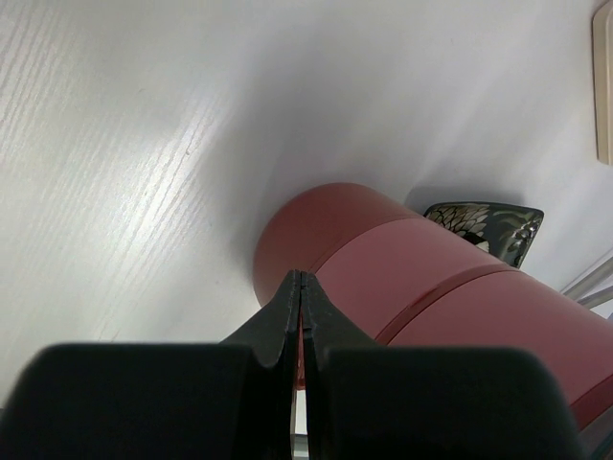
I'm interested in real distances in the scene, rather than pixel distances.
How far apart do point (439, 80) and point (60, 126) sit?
287mm

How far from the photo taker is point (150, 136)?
0.797 ft

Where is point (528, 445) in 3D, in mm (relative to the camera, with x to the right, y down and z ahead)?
(17, 17, 29)

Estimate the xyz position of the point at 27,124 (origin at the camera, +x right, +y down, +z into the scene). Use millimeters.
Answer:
(-162, -63, 213)

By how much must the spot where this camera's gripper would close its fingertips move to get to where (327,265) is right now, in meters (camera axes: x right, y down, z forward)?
(0.013, 0.000, 0.072)

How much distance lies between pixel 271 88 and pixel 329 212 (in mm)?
96

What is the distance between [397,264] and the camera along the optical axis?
19.6cm

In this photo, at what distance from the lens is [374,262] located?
0.204m

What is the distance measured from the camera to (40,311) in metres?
0.260

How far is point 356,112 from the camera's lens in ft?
0.983

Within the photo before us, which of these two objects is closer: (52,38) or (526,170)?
(52,38)

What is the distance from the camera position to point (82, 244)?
0.830 feet

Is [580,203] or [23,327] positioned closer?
[23,327]

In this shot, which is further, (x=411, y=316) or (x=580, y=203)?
(x=580, y=203)

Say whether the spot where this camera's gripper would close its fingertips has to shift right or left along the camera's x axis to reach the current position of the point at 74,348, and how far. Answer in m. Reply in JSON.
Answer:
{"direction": "left", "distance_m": 0.019}

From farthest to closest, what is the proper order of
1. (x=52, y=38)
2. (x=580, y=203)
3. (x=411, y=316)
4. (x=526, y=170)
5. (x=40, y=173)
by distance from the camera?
(x=580, y=203) > (x=526, y=170) > (x=40, y=173) > (x=52, y=38) > (x=411, y=316)

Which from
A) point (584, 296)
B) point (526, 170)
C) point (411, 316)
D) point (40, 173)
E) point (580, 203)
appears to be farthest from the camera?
point (584, 296)

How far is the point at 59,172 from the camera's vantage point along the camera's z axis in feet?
0.753

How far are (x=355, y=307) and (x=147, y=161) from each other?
16.8 centimetres

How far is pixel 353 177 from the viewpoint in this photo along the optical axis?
12.79 inches

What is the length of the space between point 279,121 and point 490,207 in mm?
245

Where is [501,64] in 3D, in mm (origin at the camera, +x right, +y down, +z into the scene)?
(179, -156, 342)

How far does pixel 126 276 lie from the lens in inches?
10.85

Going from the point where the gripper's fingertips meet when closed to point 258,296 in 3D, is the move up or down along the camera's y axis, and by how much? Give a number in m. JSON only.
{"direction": "down", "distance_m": 0.034}

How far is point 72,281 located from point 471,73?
366 millimetres

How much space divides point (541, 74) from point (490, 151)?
0.288ft

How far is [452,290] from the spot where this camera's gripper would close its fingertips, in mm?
73
